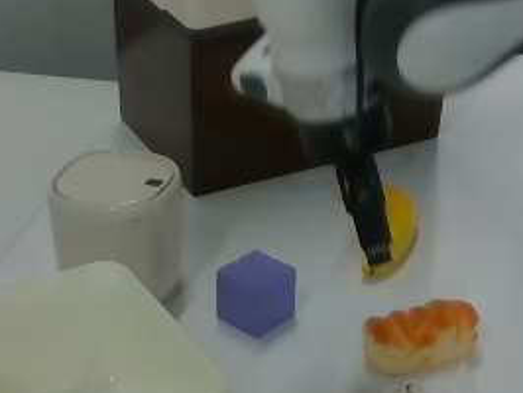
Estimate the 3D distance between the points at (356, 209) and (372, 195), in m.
0.017
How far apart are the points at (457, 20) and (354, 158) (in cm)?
21.5
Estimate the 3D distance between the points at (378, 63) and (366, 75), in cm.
10.4
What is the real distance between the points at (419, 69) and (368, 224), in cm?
21.1
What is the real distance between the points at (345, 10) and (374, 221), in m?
0.191
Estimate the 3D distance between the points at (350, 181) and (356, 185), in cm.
0.7
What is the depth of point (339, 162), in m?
1.011
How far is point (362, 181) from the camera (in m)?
1.019
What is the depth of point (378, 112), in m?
0.989
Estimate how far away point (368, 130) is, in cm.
99.1
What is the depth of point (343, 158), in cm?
100.7
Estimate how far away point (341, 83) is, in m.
0.942
